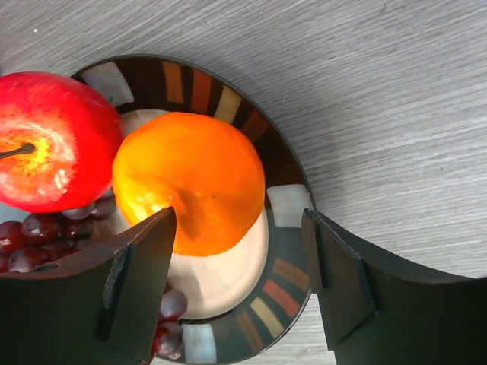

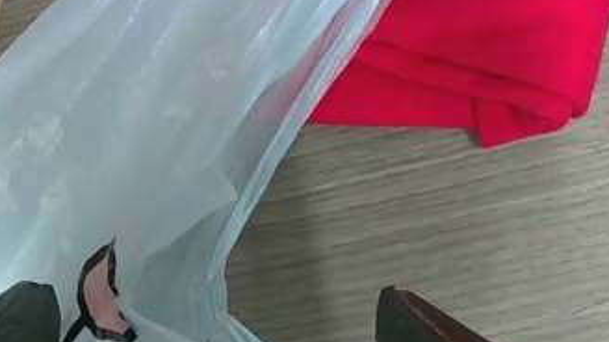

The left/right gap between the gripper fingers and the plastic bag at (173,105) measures 10 millimeters left.
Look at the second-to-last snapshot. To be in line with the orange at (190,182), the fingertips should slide 21 millimeters left.
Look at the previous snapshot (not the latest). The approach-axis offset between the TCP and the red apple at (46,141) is 23 millimeters.
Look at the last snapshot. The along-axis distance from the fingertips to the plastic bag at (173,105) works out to 47 millimeters.
